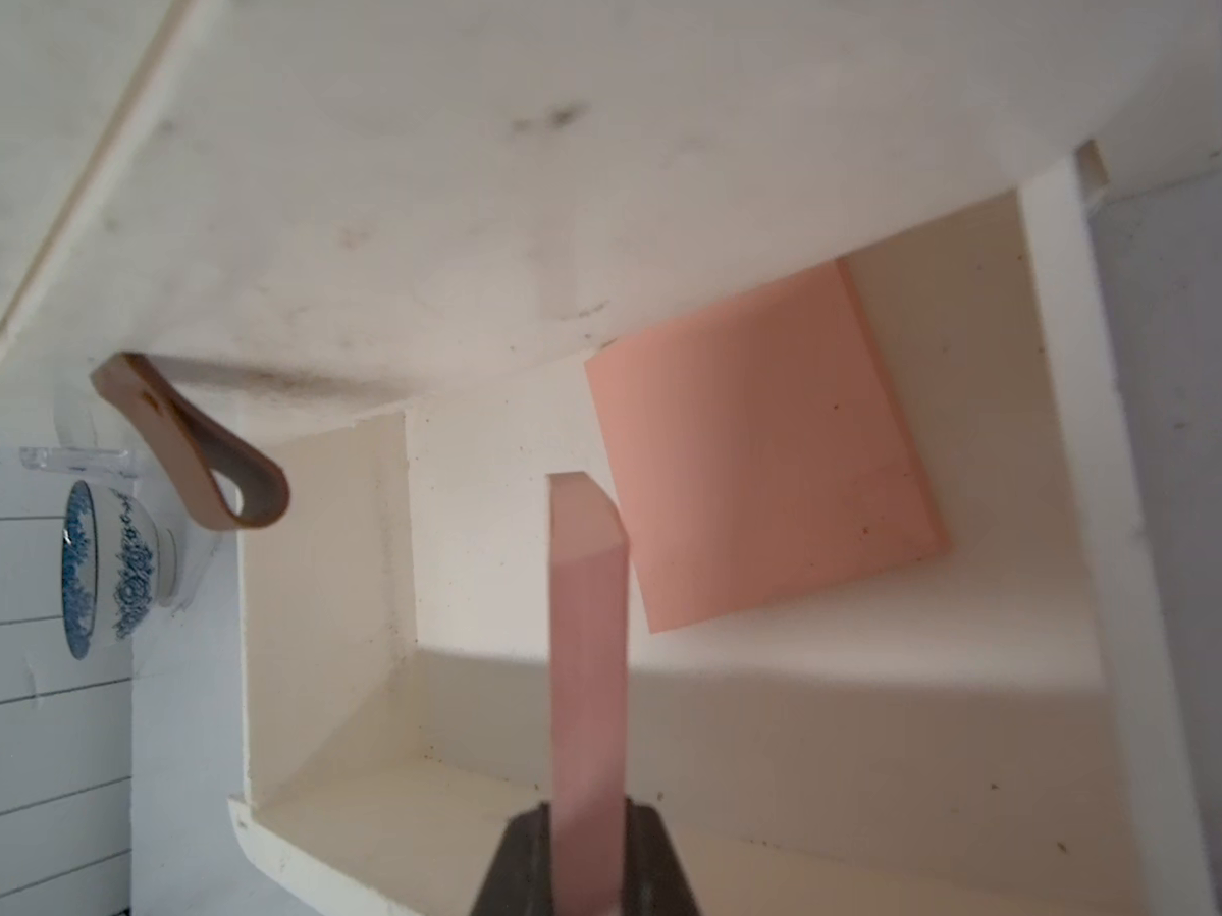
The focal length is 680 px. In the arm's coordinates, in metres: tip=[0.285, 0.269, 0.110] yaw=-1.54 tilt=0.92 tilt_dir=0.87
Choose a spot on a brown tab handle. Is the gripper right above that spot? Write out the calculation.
Brown tab handle: at (197, 449)
Going straight down, the gripper lands at: (864, 715)
Offset right in the picture ≈ -0.051 m
Offset up in the picture ≈ 0.053 m
Picture right, in the arm's axes = (cos(yaw), sin(yaw)) = (cos(-1.54), sin(-1.54)) = (0.031, -1.000)
Picture up, in the arm's axes = (-sin(yaw), cos(yaw)) = (1.000, 0.031)
Move = offset right · picture right + offset up · picture up = -0.051 · (0.031, -1.000) + 0.053 · (1.000, 0.031) = (0.051, 0.053) m
Goal = tip + move = (0.285, 0.269) + (0.051, 0.053) = (0.336, 0.322) m
Length of the move = √(0.051² + 0.053²) = 0.074 m
Lined up (within 0.02 m)? 0.074 ≥ 0.02, so no
